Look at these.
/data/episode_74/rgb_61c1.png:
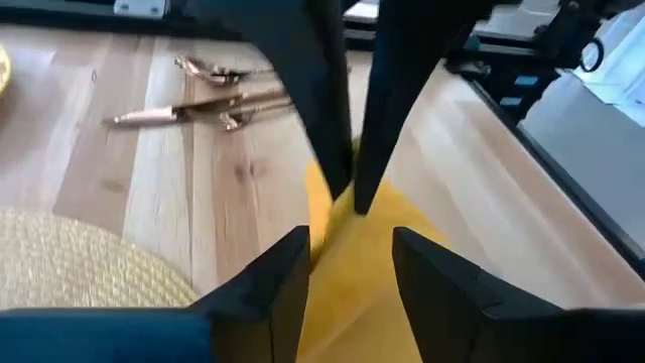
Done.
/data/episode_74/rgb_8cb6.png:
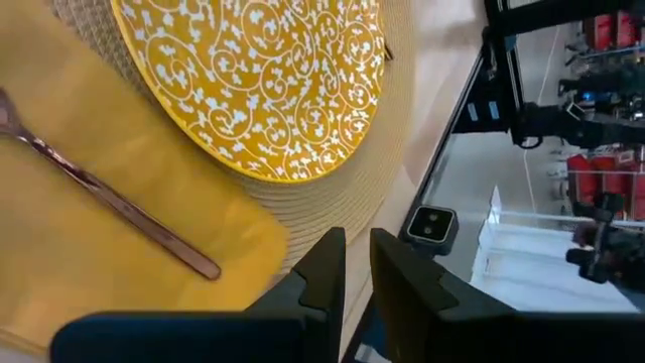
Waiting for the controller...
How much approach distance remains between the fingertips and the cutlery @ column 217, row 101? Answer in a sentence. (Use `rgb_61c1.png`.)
The fingertips would draw level with the cutlery @ column 217, row 101 after a forward move of 22.7 cm.
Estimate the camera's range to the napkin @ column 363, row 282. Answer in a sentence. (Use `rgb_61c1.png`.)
The image puts the napkin @ column 363, row 282 at a depth of 22.0 cm.
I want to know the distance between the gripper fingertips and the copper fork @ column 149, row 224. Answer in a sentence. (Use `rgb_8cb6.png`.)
Measured from the fingertips, the copper fork @ column 149, row 224 is 11.4 cm away.
